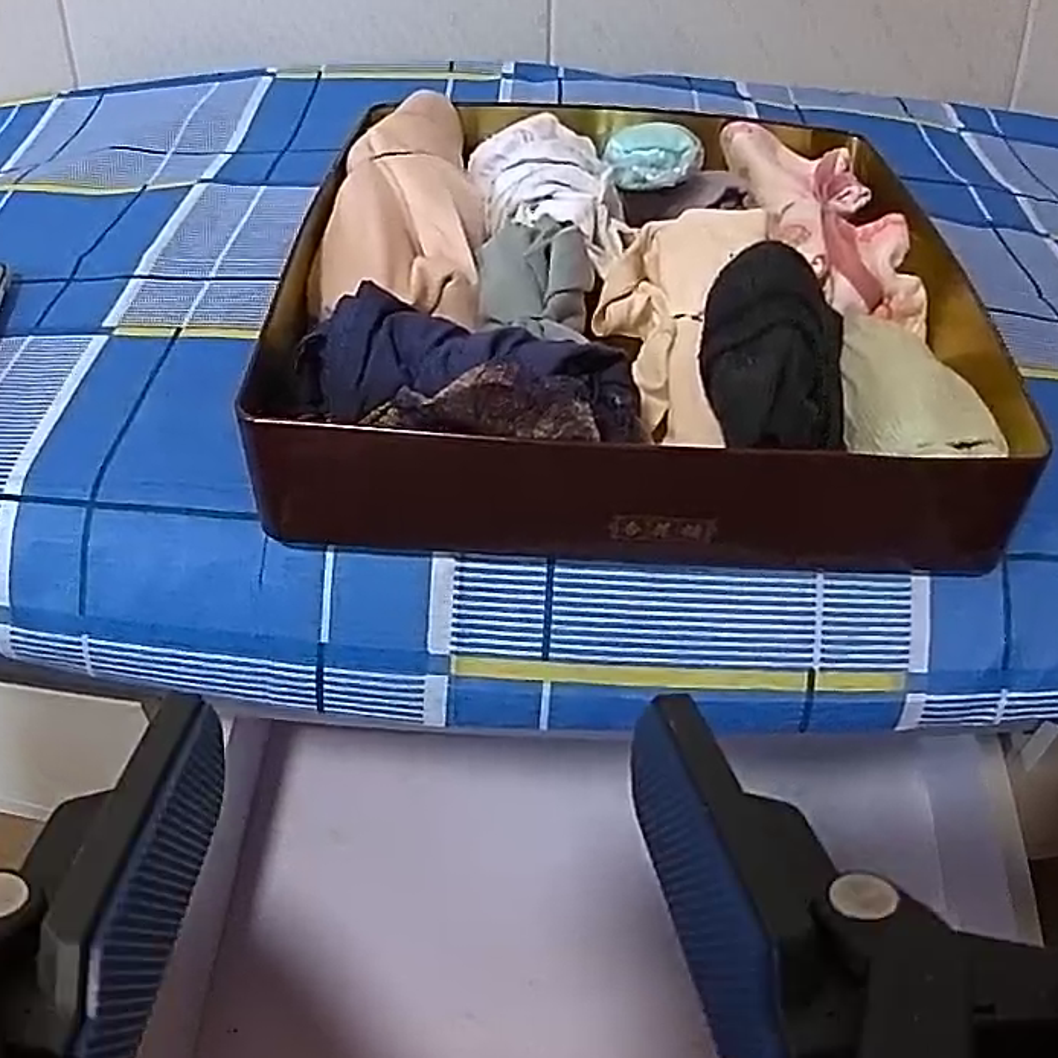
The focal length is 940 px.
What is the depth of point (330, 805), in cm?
52.5
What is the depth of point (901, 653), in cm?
29.8
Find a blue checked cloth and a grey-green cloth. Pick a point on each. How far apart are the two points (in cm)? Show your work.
Blue checked cloth: at (102, 545), depth: about 33.5 cm
Grey-green cloth: at (534, 262), depth: about 36.7 cm
Difference in the image plane: about 19.7 cm
Depth difference = 36.7 - 33.5 = 3.2 cm
Distance = sqrt(difference in the image plane^2 + depth difference^2) = sqrt(19.7^2 + 3.2^2) = 20.0 cm
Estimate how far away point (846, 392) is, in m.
0.313
